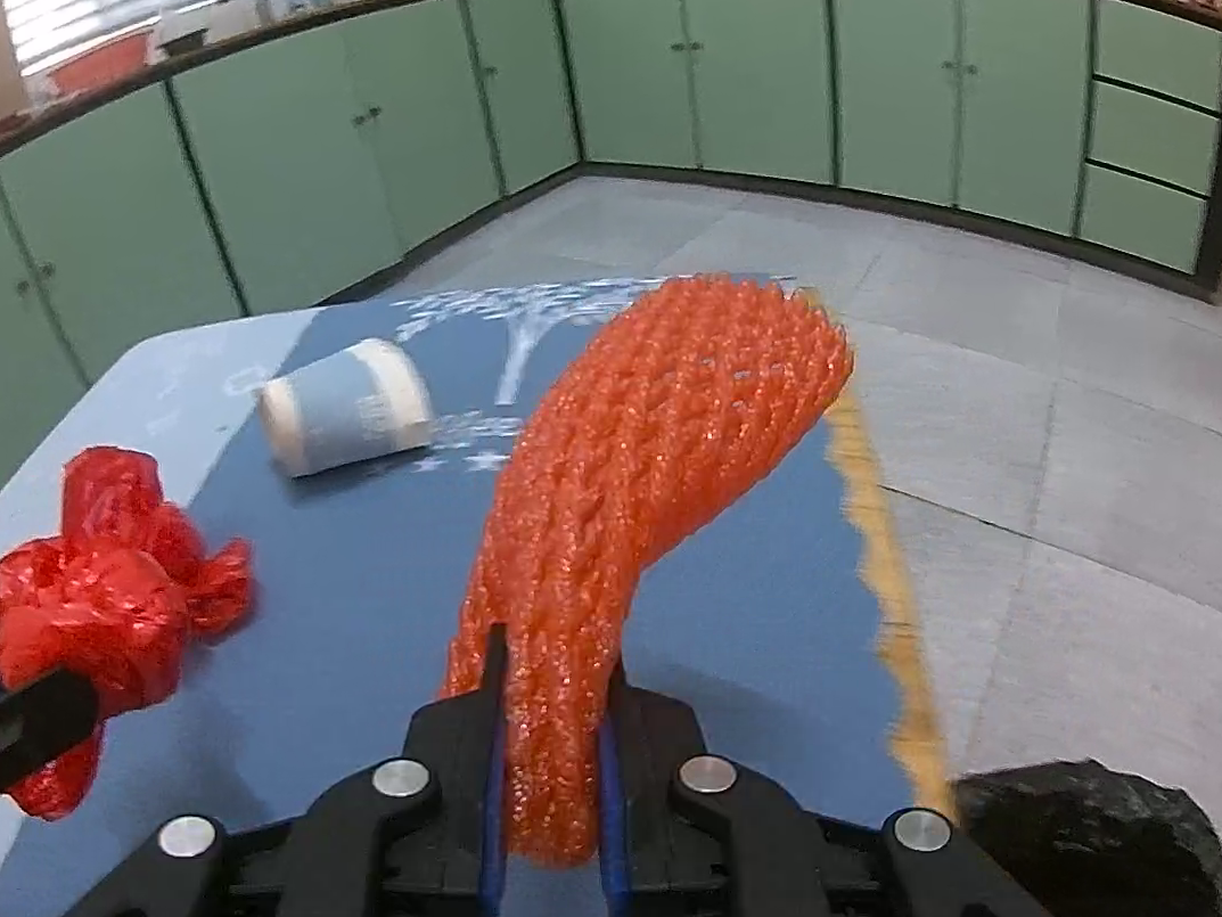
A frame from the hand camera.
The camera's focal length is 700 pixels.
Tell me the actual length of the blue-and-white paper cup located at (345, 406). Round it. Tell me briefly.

The physical length of the blue-and-white paper cup located at (345, 406) comes to roughly 0.08 m.

